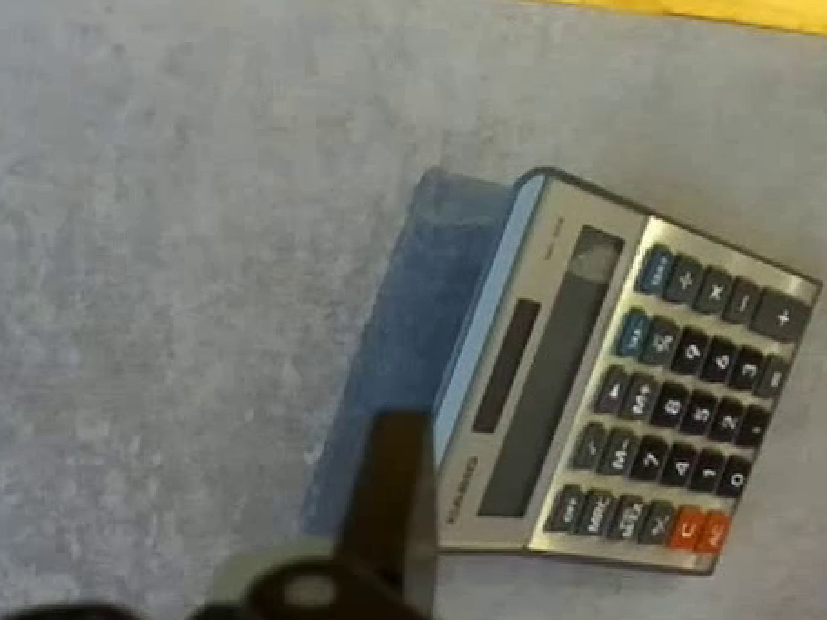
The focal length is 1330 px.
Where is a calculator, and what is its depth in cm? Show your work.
Pixel: (626, 355)
Endpoints: (554, 554), (672, 220)
Apparent span = √((672 − 554)² + (554 − 220)²) = 354 px
Physical span ≈ 10.1 cm
Depth = focal length × physical span ÷ apparent span = 1330 × 10.1 ÷ 354 = 37.9 cm
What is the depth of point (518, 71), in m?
0.348
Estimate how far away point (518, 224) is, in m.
0.329
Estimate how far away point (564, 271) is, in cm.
34.5
